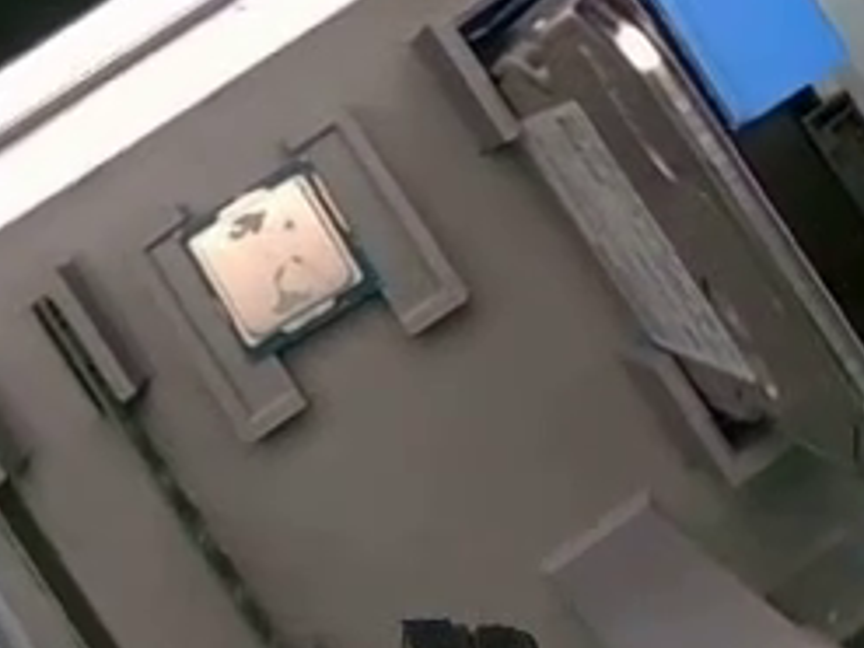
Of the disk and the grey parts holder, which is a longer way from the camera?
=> grey parts holder
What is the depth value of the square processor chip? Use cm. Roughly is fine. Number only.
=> 33
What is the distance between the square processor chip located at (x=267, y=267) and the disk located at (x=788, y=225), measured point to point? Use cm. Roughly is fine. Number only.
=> 16
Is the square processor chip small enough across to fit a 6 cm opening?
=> Yes.
